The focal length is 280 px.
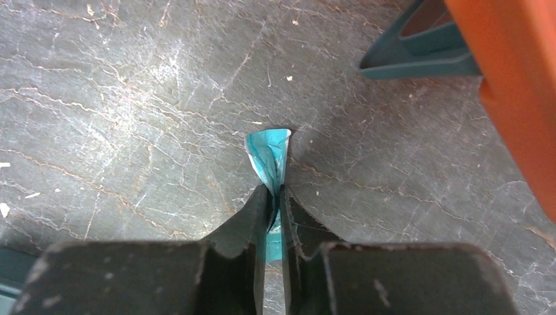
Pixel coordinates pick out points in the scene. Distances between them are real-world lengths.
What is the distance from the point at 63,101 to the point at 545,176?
18.4 cm

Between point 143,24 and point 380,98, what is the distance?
121 mm

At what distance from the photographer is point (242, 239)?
0.08 metres

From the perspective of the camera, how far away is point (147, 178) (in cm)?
14.9

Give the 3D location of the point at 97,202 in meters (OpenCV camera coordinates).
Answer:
(-0.096, 0.024, 0.151)

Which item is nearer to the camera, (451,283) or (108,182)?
(451,283)

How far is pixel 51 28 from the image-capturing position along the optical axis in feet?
0.42

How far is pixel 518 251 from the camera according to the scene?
0.567 ft

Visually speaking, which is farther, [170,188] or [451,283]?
[170,188]

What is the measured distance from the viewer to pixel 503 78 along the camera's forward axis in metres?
0.05

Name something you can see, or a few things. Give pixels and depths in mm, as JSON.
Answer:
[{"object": "crumpled teal packet", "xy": [269, 152], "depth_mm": 148}]

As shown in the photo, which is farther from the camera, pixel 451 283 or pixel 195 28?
pixel 195 28

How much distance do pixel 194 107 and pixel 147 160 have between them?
0.122ft

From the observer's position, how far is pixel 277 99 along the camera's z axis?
0.14 meters

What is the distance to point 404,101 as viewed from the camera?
0.15 m

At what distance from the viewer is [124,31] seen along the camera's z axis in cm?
13.2

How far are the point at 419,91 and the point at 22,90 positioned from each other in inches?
7.75

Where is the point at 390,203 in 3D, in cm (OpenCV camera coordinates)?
(6.5, 2.6, 16.0)
